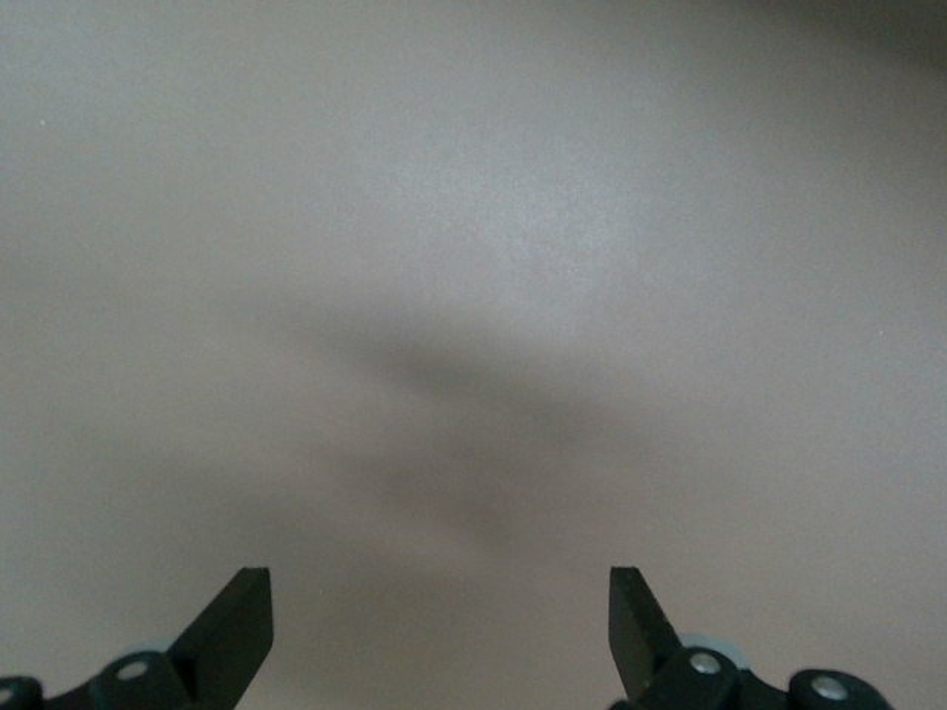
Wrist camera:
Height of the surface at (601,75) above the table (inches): 0.0
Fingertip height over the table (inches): 9.1
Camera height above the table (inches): 15.1
